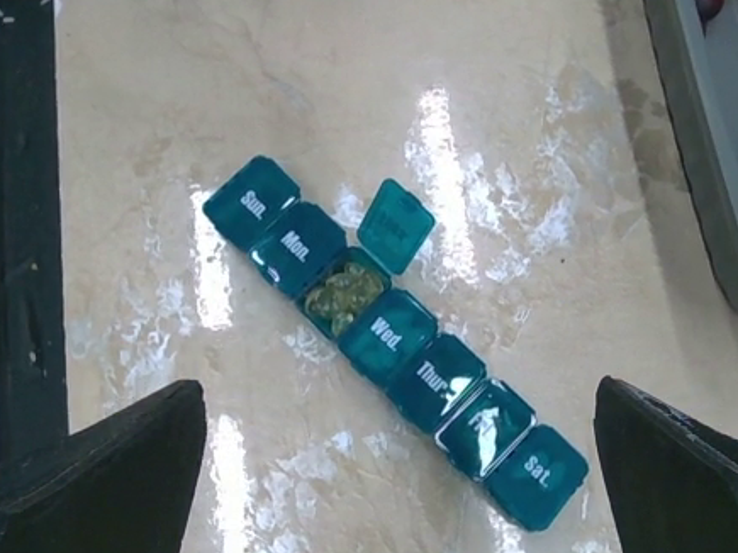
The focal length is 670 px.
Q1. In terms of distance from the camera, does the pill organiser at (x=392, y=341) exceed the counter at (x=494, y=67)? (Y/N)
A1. N.

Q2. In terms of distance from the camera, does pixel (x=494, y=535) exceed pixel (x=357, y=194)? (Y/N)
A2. N.

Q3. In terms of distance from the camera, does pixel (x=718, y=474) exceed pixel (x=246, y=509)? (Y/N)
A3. N.

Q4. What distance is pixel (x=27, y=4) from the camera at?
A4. ~372 mm.

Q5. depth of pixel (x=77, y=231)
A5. ~332 mm.

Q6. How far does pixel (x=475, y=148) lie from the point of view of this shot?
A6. ~335 mm.

